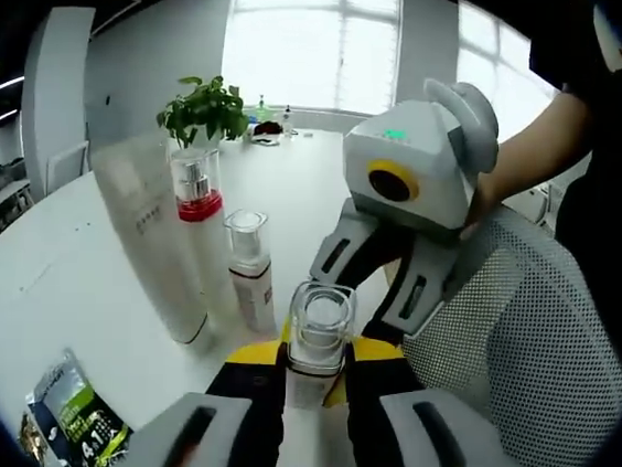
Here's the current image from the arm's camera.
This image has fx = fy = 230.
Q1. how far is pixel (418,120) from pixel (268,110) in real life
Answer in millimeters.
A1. Estimated: 1721 mm.

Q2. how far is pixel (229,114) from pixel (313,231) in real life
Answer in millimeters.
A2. Estimated: 673 mm.

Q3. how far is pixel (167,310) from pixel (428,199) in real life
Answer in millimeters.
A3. Estimated: 178 mm.

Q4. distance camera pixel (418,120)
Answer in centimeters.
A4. It's 9.3 cm away.

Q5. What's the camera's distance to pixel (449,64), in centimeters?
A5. Close to 166.3 cm.

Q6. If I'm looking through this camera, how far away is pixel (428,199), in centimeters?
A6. 10.0 cm or so.

